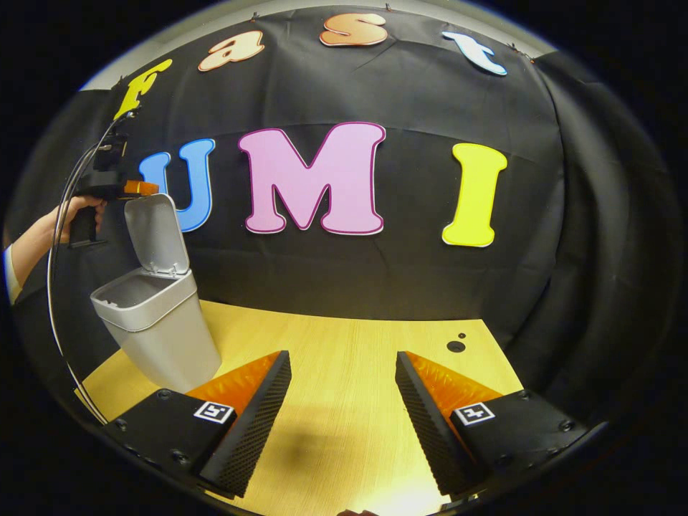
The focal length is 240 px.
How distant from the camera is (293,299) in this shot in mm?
678

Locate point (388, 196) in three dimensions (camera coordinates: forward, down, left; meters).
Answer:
(0.503, -0.160, -0.101)

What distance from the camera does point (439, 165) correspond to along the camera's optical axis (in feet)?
1.497

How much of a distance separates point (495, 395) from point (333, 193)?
51.0cm

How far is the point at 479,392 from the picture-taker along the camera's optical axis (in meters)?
0.080

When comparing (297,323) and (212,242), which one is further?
(297,323)

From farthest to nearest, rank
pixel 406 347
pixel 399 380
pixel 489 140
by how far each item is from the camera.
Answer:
1. pixel 406 347
2. pixel 489 140
3. pixel 399 380

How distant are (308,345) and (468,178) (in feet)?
2.090

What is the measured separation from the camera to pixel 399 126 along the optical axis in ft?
1.400

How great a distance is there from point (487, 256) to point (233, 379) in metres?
0.641

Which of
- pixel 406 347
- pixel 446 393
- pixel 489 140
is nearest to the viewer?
pixel 446 393

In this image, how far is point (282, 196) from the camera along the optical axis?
522 mm

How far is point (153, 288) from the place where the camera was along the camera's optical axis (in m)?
0.413

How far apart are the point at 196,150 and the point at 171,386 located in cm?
66.7

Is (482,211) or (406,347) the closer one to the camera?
(482,211)

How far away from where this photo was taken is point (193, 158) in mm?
480

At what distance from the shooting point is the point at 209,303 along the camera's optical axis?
0.756 meters

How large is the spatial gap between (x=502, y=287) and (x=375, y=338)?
17.04 inches

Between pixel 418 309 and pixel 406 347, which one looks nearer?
pixel 406 347

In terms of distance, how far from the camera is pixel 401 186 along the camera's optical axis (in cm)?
48.9

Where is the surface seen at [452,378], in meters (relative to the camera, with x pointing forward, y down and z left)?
(0.099, 0.074, -0.060)

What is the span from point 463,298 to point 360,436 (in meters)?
0.511

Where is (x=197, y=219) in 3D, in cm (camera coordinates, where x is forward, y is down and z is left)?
(56.4, -13.2, 42.8)
